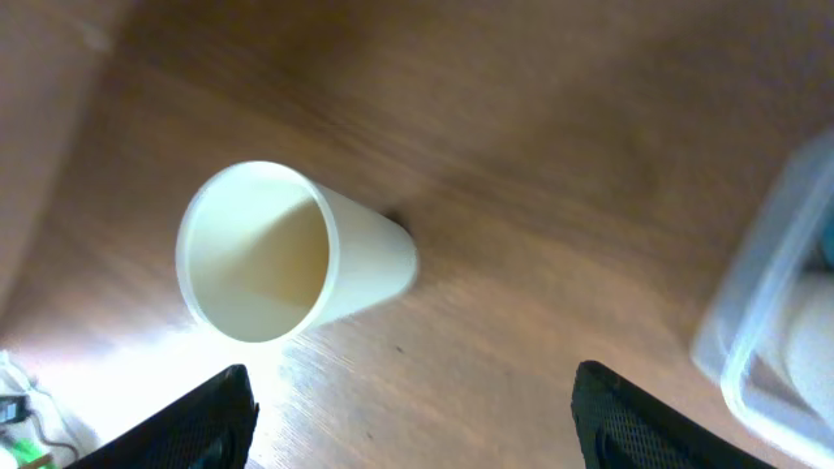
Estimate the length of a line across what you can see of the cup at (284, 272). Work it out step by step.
True size: about 8.5 cm
Edges: (249, 342), (328, 189)
Size in pixels = sqrt((328 - 249)^2 + (342 - 189)^2) = 172 px
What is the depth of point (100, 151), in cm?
48.5
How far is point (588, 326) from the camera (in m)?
0.313
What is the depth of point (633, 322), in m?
0.304
